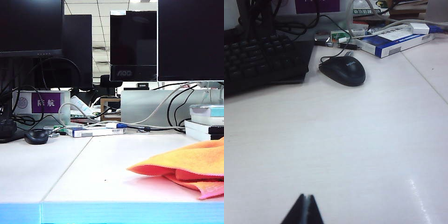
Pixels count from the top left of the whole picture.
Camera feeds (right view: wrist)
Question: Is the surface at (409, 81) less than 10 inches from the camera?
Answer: No

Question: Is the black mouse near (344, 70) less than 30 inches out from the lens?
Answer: Yes

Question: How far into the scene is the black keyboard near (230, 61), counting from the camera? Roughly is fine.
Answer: About 16 inches from the camera.

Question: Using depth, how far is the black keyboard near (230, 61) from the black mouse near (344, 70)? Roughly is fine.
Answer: It's about 9 inches.

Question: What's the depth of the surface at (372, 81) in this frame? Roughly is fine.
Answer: 16 inches, roughly.

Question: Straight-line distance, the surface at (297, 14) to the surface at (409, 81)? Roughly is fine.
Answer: 13 inches or so.

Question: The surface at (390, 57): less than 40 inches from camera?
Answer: Yes

